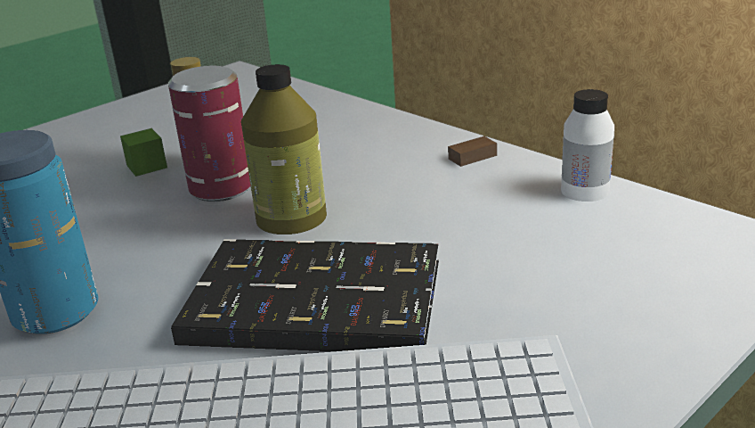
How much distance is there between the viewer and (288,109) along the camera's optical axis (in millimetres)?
709

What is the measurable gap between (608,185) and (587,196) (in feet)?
0.080

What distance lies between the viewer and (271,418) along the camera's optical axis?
51.2 centimetres

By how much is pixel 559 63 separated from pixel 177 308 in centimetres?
76.7

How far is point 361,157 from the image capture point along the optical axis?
2.929ft

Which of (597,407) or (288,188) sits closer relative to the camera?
(597,407)

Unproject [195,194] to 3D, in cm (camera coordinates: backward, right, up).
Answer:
(-82.1, -18.3, 1.9)

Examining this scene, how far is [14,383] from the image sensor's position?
558 millimetres

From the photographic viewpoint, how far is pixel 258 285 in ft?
2.126

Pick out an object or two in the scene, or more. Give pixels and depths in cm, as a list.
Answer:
- book [312,296]: 63.0 cm
- bottle [283,156]: 71.5 cm

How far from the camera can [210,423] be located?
0.512 m

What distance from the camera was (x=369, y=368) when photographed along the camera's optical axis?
0.551 meters

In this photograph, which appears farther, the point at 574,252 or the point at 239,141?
the point at 239,141

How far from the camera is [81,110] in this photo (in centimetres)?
380.8

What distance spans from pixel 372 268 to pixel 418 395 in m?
0.154

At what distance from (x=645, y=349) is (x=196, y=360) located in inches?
12.62

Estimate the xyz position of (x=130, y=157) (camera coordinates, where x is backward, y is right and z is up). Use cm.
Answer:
(-88.0, -26.5, 6.1)

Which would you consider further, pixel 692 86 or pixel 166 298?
pixel 692 86
